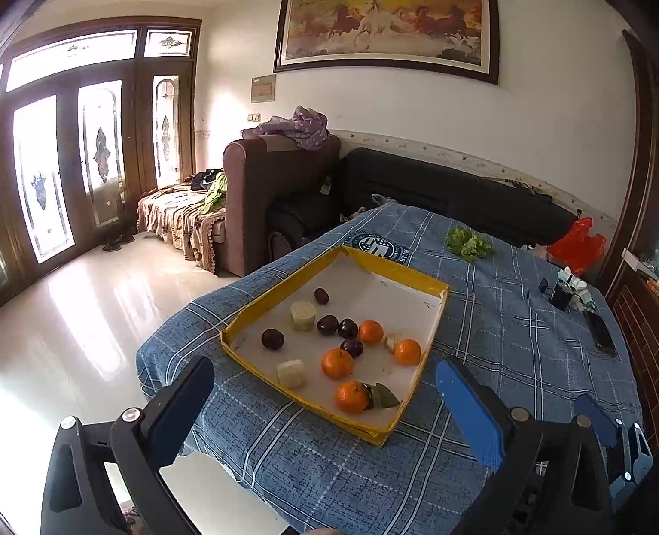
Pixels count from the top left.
the spot at [313, 351] vs the spot at [447, 158] closest ... the spot at [313, 351]
camera-nearest of the spot at [343, 326] and the spot at [450, 432] ... the spot at [450, 432]
camera range to the spot at [524, 239] ... 132.2 cm
